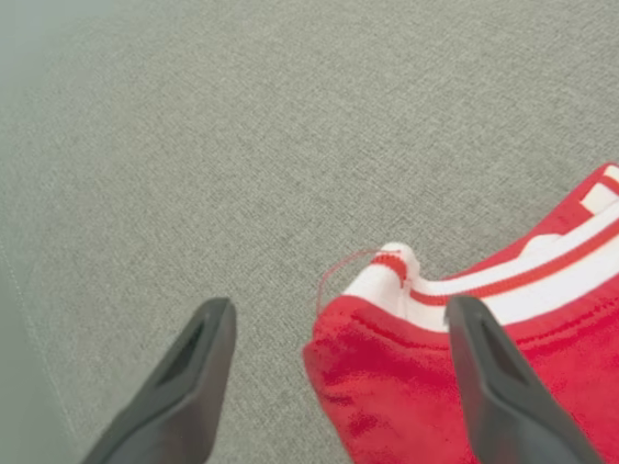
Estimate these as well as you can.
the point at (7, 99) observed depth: 0.483m.
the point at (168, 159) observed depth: 0.305m.
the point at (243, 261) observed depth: 0.237m.
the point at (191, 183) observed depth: 0.283m.
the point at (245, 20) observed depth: 0.370m.
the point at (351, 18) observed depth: 0.322m.
